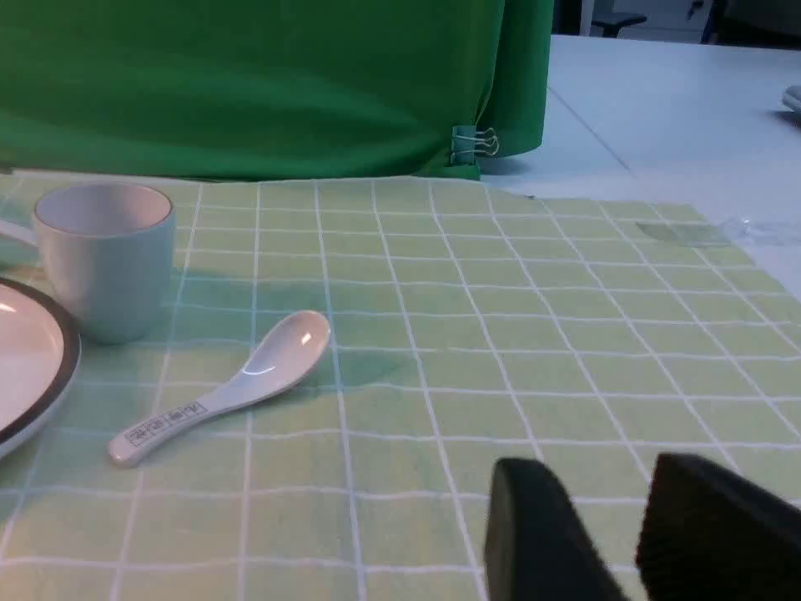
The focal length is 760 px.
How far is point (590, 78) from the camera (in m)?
0.929
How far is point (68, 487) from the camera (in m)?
0.340
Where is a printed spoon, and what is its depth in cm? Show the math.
Position in the image: (231, 387)
Endpoints: (128, 465), (329, 324)
Size in the image = √((329 − 128)² + (465 − 324)²) = 246 px
Actual size ≈ 13.1 cm
Distance = focal length × actual size / size in the image = 760 × 13.1 / 246 = 40.5 cm
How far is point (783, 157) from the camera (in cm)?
74.3
